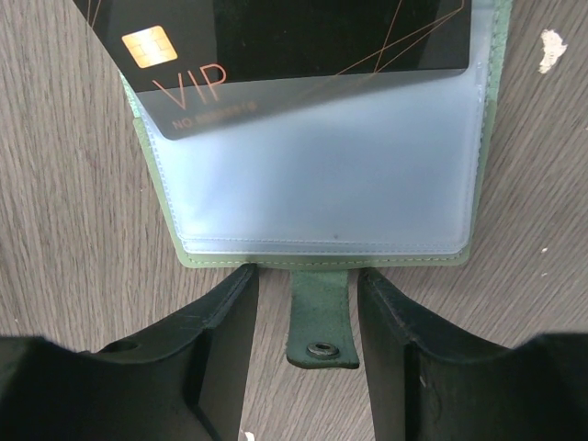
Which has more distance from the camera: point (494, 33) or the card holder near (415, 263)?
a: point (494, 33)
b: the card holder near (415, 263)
b

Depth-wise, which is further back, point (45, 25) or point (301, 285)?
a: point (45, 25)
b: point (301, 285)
b

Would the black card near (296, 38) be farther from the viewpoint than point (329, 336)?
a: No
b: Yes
a

